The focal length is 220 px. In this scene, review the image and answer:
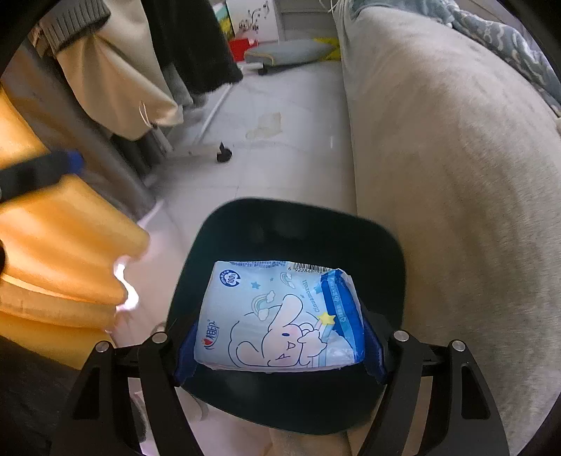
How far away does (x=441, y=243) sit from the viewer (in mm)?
118

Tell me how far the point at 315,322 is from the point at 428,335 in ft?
0.304

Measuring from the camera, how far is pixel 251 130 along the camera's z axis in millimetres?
689

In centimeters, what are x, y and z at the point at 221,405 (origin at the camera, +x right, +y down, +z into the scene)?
(-5.6, 16.1, 15.2)

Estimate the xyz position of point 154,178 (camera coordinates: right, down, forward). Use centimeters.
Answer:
(-45.9, -20.9, 66.7)

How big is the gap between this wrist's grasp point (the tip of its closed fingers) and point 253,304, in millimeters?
38

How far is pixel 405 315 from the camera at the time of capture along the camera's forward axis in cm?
15.2

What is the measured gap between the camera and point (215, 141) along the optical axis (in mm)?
691

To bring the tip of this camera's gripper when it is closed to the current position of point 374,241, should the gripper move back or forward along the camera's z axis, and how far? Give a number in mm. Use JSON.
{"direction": "forward", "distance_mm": 81}

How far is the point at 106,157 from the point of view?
36.8cm

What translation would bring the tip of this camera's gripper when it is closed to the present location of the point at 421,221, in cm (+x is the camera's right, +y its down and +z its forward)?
(11.4, -4.9, 1.9)

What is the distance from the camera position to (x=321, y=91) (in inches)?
29.58

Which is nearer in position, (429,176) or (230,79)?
(429,176)

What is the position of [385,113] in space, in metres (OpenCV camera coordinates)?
(0.148, -0.173, 0.239)

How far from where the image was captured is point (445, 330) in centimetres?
9.2

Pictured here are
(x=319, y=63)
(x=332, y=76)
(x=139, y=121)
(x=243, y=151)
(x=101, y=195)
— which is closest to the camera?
(x=139, y=121)

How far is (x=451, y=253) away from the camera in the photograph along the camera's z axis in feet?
0.342

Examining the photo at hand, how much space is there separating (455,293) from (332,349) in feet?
0.283

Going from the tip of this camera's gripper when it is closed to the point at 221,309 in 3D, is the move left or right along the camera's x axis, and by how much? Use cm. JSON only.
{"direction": "left", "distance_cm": 2.8}

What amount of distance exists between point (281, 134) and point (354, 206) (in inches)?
13.81

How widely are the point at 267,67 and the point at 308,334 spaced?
4.025 feet

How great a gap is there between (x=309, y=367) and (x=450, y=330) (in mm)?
90

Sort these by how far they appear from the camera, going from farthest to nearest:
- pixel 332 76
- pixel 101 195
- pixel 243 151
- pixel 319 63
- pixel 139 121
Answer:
pixel 319 63 > pixel 332 76 > pixel 243 151 > pixel 101 195 > pixel 139 121

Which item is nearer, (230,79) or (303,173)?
(230,79)

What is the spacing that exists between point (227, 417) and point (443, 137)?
618 mm

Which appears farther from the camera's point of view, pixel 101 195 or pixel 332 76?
pixel 332 76

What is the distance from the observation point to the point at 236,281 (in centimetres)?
10.4
